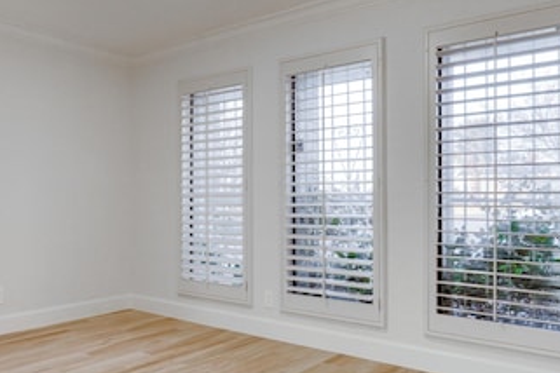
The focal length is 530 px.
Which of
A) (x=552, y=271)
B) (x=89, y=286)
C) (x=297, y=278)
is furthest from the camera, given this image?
(x=89, y=286)

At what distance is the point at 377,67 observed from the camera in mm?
3841

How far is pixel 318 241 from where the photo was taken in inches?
161

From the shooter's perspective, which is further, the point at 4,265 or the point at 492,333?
the point at 4,265

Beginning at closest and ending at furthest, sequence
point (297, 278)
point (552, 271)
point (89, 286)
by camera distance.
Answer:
point (552, 271) < point (297, 278) < point (89, 286)

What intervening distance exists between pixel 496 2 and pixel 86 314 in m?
4.15

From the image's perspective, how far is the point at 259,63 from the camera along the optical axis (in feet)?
14.7

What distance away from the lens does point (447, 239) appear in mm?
3536

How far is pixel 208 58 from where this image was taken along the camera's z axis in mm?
4828

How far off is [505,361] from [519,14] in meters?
2.05

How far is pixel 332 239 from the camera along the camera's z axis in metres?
4.01

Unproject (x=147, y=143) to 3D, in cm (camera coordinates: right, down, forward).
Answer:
(-136, -43, 530)

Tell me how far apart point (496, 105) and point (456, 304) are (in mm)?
1246

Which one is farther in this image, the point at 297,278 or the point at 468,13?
the point at 297,278

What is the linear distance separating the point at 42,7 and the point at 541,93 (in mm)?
3471

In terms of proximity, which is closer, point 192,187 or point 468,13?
point 468,13

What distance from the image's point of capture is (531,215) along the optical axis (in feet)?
10.6

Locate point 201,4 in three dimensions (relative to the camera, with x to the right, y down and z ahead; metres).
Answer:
(-0.61, -1.38, 4.00)

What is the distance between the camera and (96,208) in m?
5.03

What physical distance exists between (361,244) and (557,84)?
5.06ft

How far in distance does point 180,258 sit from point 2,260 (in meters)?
1.56

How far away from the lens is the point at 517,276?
3253 millimetres

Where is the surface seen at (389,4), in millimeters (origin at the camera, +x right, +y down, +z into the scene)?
(744, -1268, 3839)
